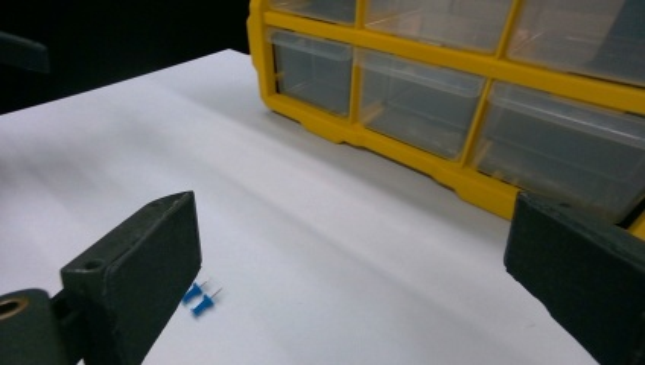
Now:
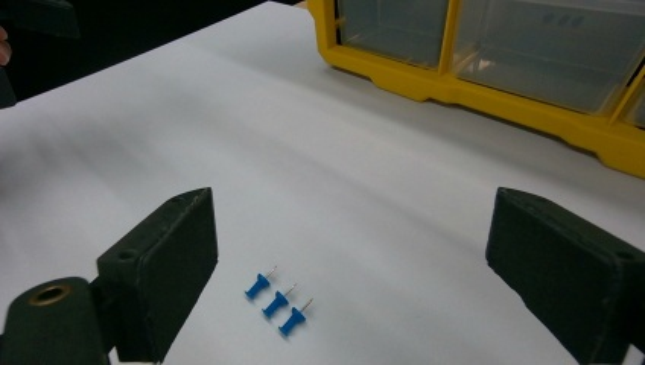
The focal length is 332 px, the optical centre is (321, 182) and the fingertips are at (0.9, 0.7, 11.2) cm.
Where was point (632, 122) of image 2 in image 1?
[475, 167]
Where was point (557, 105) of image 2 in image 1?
[429, 152]
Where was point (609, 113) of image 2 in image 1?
[459, 160]
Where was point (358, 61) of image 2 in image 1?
[290, 108]
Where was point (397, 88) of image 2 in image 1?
[321, 132]
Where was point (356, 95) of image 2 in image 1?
[288, 135]
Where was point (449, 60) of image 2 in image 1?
[357, 112]
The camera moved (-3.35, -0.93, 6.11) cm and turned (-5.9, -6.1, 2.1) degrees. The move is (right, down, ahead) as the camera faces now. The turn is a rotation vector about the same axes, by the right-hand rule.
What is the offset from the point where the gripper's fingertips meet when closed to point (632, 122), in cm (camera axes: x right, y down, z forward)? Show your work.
Same point in image 1: (475, 167)
Lens distortion: small
Corrected for the turn = (475, 167) rotated by (5.9, 6.1, -2.1) degrees = (521, 124)
Shift in x = 521 - 632 = -111 px
Pixels from centre = 521 - 321 = 200 px
Depth = (focal length * move right - pixels from centre * move ahead) / shift = (332 * (-3.35) - 200 * 6.11) / (-111) = (-1112.2 - 1222) / (-111) = -2334.2 / (-111) = 21.0 cm
Right of the camera = (x - centre x) * depth / focal length = (632 - 321) * 21.0 / 332 = 19.7 cm
Down from the camera = (y - centre y) * depth / focal length = (122 - 182) * 21.0 / 332 = -3.8 cm
From the fingertips = (right, down, depth) - fingertips = (19.7, -3.8, 21.0) - (0.9, 0.7, 11.2) = (18.8, -4.5, 9.8) cm
Between the fingers? no
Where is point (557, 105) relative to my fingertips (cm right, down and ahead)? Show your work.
Same point in image 1: (429, 152)
Lens distortion: small
Corrected for the turn = (429, 152) rotated by (5.9, 6.1, -2.1) degrees = (470, 110)
Shift in x = 470 - 557 = -87 px
Pixels from centre = 470 - 321 = 149 px
Depth = (focal length * move right - pixels from centre * move ahead) / shift = (332 * (-3.35) - 149 * 6.11) / (-87) = (-1112.2 - 910.39) / (-87) = -2022.59 / (-87) = 23.2 cm
Right of the camera ≈ 16.7 cm
Down from the camera ≈ -5.4 cm
From the fingertips = (right, down, depth) - fingertips = (16.7, -5.4, 23.2) - (0.9, 0.7, 11.2) = (15.8, -6.1, 12.0) cm
Between the fingers? no
